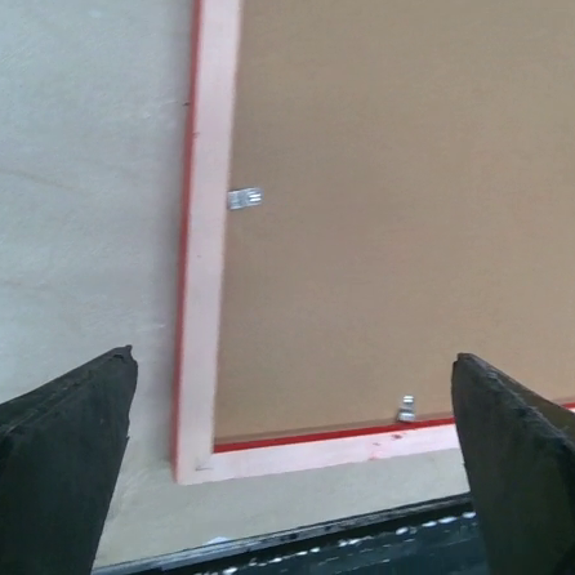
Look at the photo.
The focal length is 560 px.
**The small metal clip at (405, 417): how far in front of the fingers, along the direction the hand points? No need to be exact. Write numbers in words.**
seven centimetres

